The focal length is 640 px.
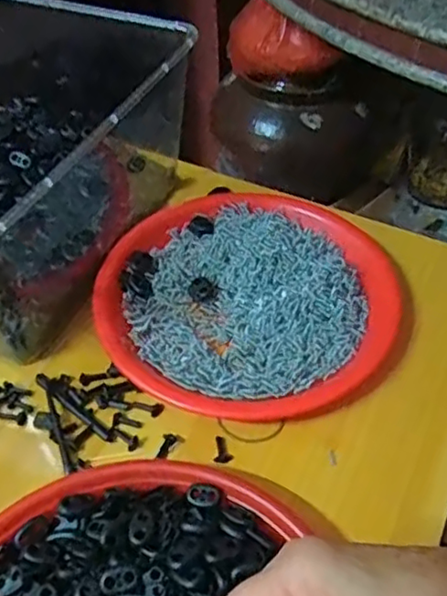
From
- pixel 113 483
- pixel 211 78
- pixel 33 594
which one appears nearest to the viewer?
pixel 33 594

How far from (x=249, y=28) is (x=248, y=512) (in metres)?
0.806

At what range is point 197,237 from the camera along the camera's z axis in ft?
1.780

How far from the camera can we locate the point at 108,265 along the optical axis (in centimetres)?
50.7

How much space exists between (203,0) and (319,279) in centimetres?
76.4

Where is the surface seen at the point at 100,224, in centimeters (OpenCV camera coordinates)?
(-10.2, -6.1, 52.8)

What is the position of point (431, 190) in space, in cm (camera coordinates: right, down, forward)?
(43.5, -22.4, 131.3)

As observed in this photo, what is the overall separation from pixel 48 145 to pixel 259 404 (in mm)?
303

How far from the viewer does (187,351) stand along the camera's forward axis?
46.8cm

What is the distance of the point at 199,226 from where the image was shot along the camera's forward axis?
54.8cm

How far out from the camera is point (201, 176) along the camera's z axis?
62.2 cm

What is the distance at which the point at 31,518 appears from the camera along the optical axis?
1.187 ft

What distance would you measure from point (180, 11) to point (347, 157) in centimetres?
41.6

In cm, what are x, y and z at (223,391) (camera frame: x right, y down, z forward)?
(0.0, 6.5, 44.2)

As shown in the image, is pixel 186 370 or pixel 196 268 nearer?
pixel 186 370

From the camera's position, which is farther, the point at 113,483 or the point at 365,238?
the point at 365,238

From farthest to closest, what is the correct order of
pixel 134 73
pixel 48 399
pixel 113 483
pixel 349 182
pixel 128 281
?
1. pixel 349 182
2. pixel 134 73
3. pixel 128 281
4. pixel 48 399
5. pixel 113 483

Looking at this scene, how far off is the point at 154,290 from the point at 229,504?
0.630 feet

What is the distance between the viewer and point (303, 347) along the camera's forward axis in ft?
1.513

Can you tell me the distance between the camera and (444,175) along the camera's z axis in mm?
1280

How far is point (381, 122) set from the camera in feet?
3.793

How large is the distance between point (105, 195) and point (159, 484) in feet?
0.873

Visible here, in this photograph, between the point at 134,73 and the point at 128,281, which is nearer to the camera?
the point at 128,281
